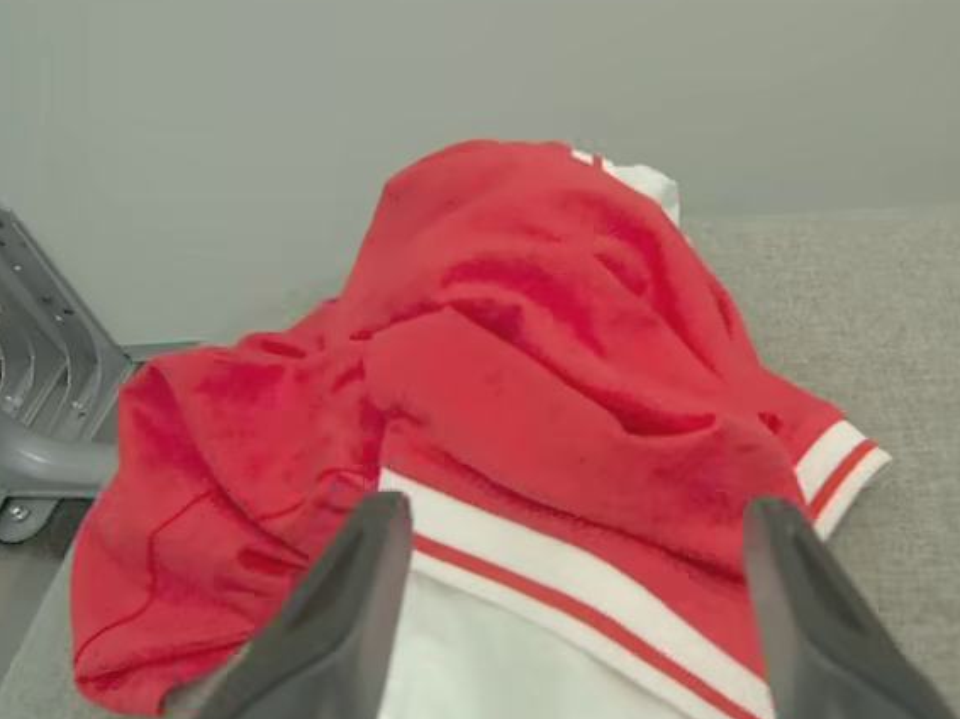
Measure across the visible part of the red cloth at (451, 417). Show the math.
True size ≈ 18.4 cm
Edges: (121, 441), (803, 392)
Apparent size = √((803 − 121)² + (441 − 392)²) = 684 px
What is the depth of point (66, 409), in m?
0.713
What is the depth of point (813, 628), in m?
0.087
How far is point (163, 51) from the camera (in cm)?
52.9
